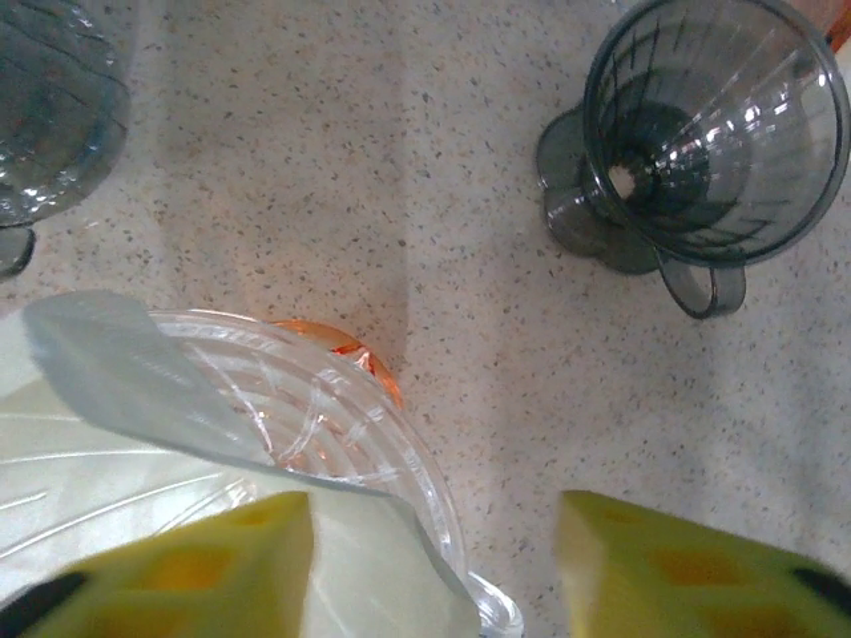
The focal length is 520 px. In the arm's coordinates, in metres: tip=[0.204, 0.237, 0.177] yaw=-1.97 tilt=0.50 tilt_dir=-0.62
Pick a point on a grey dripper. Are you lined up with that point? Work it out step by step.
Grey dripper: pixel (712, 133)
Spot straight below the gripper: (393, 405)
Offset right in the picture ≈ 0.141 m
Offset up in the picture ≈ 0.122 m
Picture right, in the arm's axes = (cos(yaw), sin(yaw)) = (cos(-1.97), sin(-1.97)) = (-0.389, -0.921)
Picture up, in the arm's axes = (-sin(yaw), cos(yaw)) = (0.921, -0.389)
Move = offset right × picture right + offset up × picture up = 0.141 × (-0.389, -0.921) + 0.122 × (0.921, -0.389) = (0.058, -0.177) m
Goal = tip + move = (0.204, 0.237) + (0.058, -0.177) = (0.262, 0.060) m
Distance to move = √(0.058² + (-0.177)²) = 0.186 m
Lined up (within 0.02 m)? 0.186 ≥ 0.02, so no
